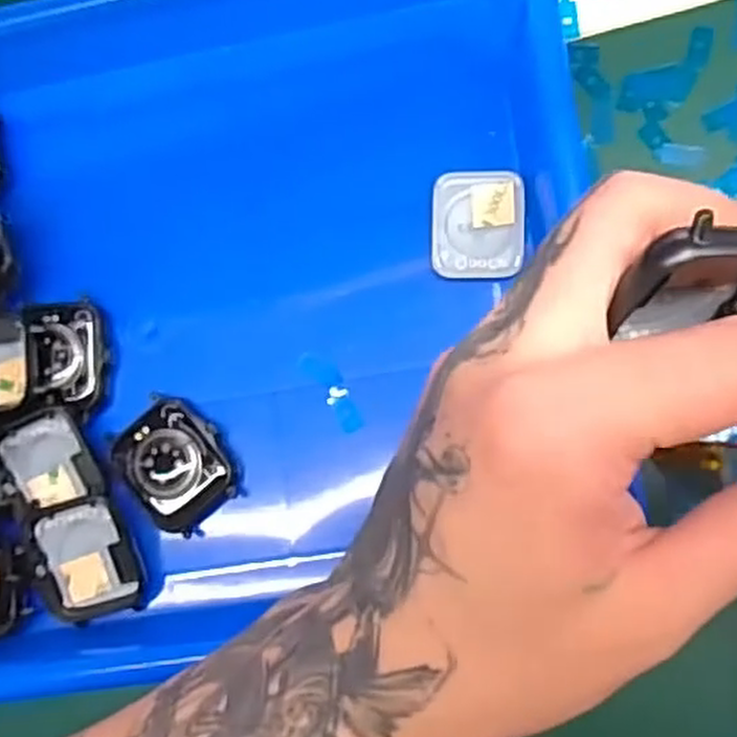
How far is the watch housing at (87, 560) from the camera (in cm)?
29.6
